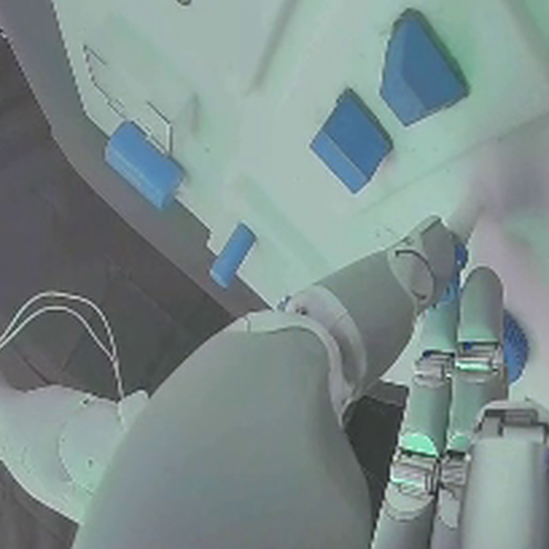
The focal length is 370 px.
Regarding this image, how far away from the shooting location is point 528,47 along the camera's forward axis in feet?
0.231

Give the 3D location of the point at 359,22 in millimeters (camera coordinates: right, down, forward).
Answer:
(22, -61, 101)

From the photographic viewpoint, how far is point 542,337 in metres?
0.133

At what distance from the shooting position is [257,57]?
0.458 feet

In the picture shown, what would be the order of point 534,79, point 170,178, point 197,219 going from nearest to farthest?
point 534,79, point 170,178, point 197,219

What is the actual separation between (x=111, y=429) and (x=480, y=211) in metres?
0.358

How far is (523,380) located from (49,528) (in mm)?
1358

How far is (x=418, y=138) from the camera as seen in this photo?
0.112 meters

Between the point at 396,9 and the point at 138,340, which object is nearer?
the point at 396,9

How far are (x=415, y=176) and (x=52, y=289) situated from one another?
1.331 m

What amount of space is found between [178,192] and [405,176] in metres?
0.273

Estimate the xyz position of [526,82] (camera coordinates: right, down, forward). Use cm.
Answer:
(5.8, -4.2, 7.5)

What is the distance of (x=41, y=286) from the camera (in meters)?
1.176

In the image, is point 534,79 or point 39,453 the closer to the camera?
point 534,79

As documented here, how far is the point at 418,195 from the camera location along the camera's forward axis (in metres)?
0.138

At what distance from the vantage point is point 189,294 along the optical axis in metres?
1.253

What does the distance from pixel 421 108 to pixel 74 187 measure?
1.435 metres

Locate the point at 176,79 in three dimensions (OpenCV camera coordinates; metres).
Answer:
(-0.055, -0.086, 0.195)

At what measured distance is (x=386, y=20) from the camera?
0.309 feet

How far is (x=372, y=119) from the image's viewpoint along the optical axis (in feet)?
0.391

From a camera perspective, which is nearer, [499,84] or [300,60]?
[499,84]

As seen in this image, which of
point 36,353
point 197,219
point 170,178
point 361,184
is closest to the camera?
point 361,184

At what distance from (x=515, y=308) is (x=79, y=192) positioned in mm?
1419
